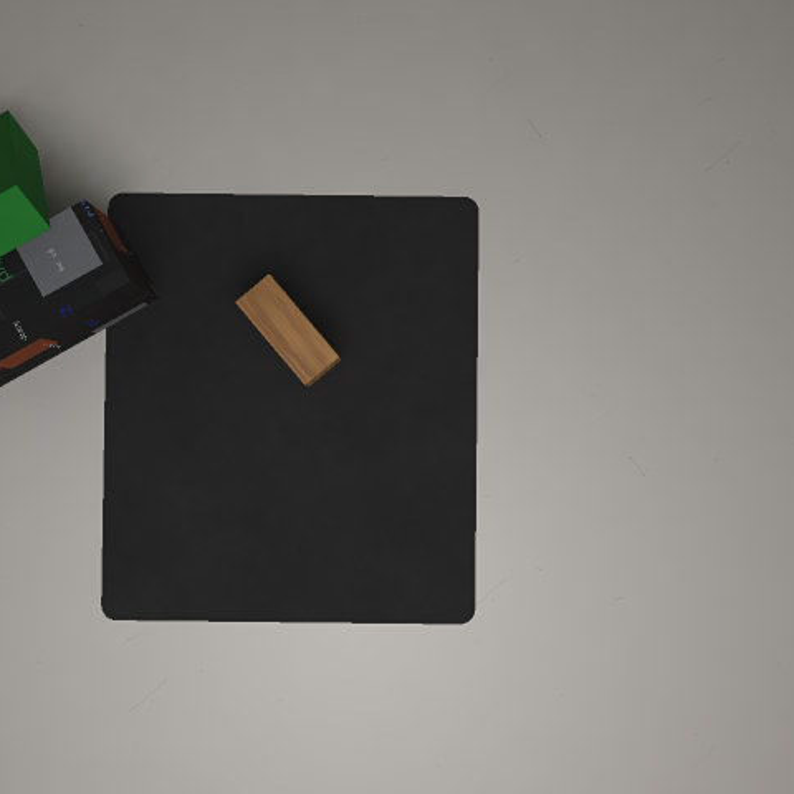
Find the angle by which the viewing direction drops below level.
88 deg
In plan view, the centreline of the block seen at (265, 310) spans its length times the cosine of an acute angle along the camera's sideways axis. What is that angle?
50 deg
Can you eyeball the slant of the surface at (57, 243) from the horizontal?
0 deg
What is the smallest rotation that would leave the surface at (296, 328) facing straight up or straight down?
0 deg
